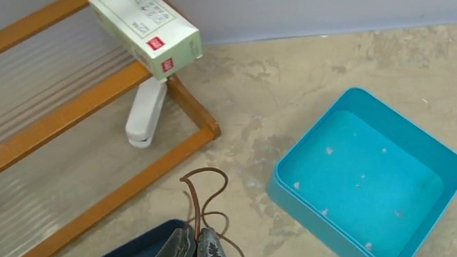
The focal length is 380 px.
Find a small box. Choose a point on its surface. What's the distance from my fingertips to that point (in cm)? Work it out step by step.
Where the fingertips would meet: at (197, 236), depth ≈ 14.8 cm
Small box: at (160, 38), depth ≈ 35.0 cm
Ahead = object depth - fingertip depth = 35.0 - 14.8 = 20.2 cm
Right of the fingertips ≈ -4.4 cm
Down from the fingertips ≈ -15.0 cm
Straight-line distance = √(ahead² + right² + down²) = √(20.2² + (-4.4)² + (-15.0)²) = 25.5 cm
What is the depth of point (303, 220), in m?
0.474
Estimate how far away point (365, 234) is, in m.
0.479
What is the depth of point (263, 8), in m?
0.555
